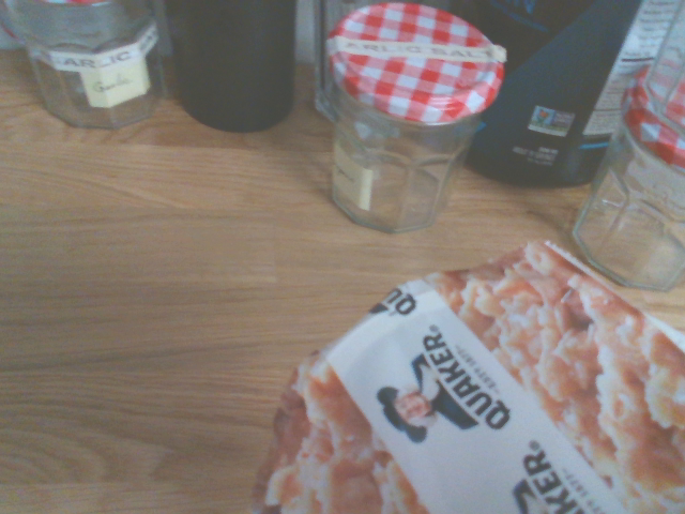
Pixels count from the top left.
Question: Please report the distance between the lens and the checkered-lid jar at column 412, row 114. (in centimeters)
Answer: Roughly 29.3cm.

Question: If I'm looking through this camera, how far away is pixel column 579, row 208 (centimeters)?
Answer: Roughly 39.9cm.

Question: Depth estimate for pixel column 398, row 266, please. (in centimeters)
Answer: Roughly 35.1cm.

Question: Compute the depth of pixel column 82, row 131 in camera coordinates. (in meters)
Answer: Roughly 0.388m.

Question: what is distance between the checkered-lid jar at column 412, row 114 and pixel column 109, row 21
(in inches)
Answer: Roughly 6.8in.

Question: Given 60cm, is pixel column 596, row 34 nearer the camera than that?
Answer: Yep.

